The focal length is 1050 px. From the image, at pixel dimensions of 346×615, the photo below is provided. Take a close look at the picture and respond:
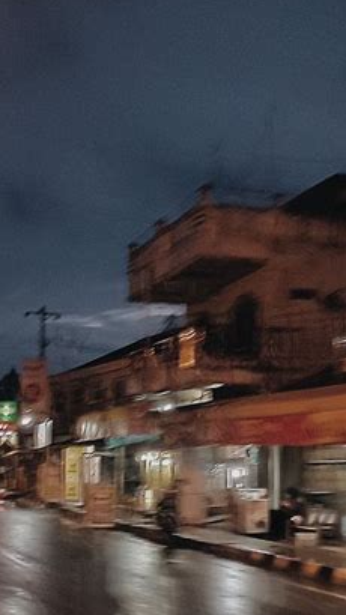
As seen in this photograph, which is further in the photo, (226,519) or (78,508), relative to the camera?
(78,508)

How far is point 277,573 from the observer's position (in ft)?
64.4

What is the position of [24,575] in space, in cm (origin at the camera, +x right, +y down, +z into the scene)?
(-265, 478, 1851)

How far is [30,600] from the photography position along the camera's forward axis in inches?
586

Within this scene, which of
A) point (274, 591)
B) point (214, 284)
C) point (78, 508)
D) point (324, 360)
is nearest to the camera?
point (274, 591)

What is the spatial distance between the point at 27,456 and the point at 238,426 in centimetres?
4566

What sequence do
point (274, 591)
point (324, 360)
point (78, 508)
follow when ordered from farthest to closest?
point (78, 508), point (324, 360), point (274, 591)

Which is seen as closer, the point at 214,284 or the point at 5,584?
the point at 5,584

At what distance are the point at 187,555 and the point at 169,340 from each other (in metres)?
13.7

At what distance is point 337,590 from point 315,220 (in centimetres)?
1563

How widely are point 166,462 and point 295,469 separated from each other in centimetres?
1033

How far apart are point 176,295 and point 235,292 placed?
3.35 meters

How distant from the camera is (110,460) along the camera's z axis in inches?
1864

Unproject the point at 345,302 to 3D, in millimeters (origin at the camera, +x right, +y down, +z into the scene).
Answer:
(4596, -112, 28164)

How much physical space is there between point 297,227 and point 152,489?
44.6 ft

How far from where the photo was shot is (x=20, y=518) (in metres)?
40.3

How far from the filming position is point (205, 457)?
112 ft

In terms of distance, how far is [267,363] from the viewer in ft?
100

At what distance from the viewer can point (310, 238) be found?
3067 centimetres

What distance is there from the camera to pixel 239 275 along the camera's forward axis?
106ft

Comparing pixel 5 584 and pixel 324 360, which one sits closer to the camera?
pixel 5 584

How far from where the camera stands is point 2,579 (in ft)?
58.1

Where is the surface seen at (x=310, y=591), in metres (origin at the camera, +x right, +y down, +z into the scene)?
(2.22, 4.58, 16.64)
